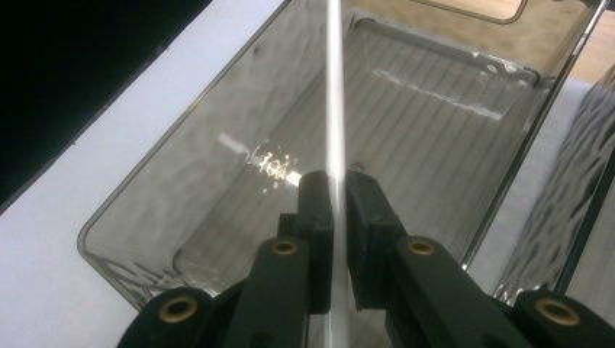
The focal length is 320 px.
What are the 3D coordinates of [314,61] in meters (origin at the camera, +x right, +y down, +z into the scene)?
(0.006, -0.090, 0.252)

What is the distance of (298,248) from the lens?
63 millimetres

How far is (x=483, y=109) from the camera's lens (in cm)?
21.9

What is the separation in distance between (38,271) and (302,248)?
27.2 centimetres

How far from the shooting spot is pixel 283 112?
0.814ft

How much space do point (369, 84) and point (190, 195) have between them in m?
0.155

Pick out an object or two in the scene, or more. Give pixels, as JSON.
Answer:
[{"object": "chopstick", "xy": [334, 87]}]

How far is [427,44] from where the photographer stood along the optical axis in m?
0.252

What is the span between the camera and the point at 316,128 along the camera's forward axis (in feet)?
0.787

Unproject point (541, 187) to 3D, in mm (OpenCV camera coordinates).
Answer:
(144, 8, 192)

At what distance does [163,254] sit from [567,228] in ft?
0.715

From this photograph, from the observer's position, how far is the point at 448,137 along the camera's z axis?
21.6cm

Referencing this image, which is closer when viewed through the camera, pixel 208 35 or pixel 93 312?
pixel 93 312

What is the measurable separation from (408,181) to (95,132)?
0.900ft

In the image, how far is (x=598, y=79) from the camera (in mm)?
212

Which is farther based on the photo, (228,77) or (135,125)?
(135,125)

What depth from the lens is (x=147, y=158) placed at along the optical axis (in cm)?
16.6

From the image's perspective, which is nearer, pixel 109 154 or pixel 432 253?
pixel 432 253
